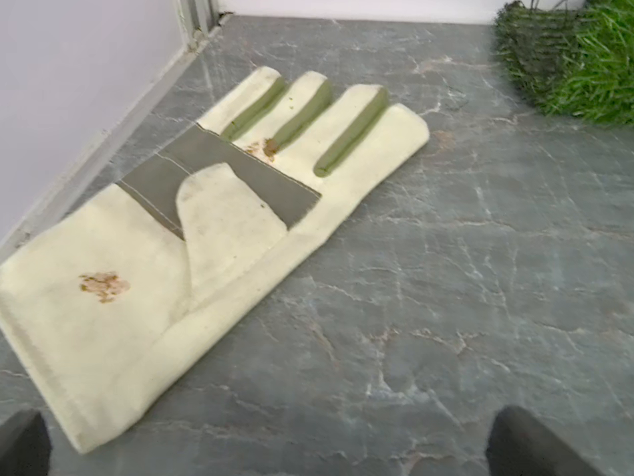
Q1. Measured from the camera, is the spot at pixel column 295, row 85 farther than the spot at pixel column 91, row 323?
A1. yes

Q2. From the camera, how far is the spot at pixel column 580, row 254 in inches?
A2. 9.5 inches

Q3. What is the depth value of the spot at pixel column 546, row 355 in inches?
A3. 8.2 inches

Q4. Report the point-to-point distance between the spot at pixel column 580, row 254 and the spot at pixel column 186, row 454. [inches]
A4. 7.9 inches

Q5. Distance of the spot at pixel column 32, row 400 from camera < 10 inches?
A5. yes

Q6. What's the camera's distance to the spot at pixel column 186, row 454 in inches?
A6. 7.3 inches

